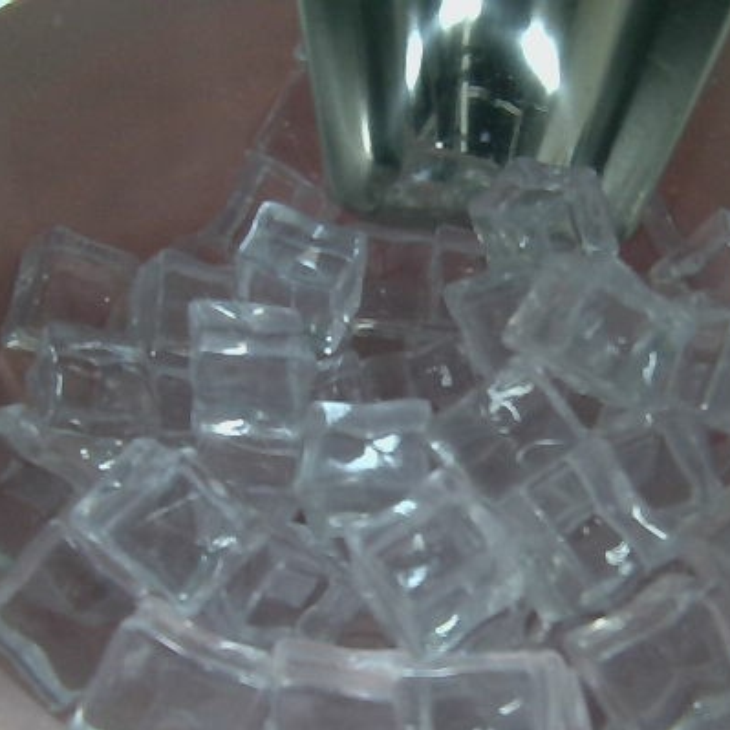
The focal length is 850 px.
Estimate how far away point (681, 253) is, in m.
0.20
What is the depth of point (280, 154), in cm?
22.2
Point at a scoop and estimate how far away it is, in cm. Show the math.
Pixel: (432, 90)
Edges: (317, 118), (687, 118)
Apparent size = 687 - 317 = 370 px
Physical size ≈ 7.9 cm
Depth = focal length · physical size / apparent size = 850 · 7.9 / 370 = 18.1 cm
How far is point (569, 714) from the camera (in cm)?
12.7
